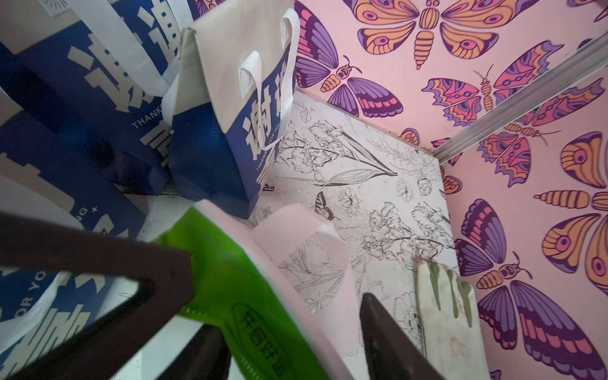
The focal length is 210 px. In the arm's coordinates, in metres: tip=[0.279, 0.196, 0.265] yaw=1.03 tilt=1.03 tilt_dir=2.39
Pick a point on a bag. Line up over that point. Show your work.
Bag: at (229, 99)
Spot straight below the gripper: (300, 308)
Error right in the image ≈ -0.053 m
Error up in the image ≈ 0.145 m
Image right, in the arm's axes = (cos(yaw), sin(yaw)) = (cos(1.03), sin(1.03)) = (0.515, 0.857)
Image up, in the arm's axes = (-sin(yaw), cos(yaw)) = (-0.857, 0.515)
Move = error right × image right + error up × image up = -0.053 × (0.515, 0.857) + 0.145 × (-0.857, 0.515) = (-0.152, 0.029) m
New position = tip + move = (0.279, 0.196) + (-0.152, 0.029) = (0.127, 0.225) m
Length of the move = √((-0.152)² + 0.029²) = 0.155 m
Lined up already (within 0.02 m)? 0.155 ≥ 0.02, so no
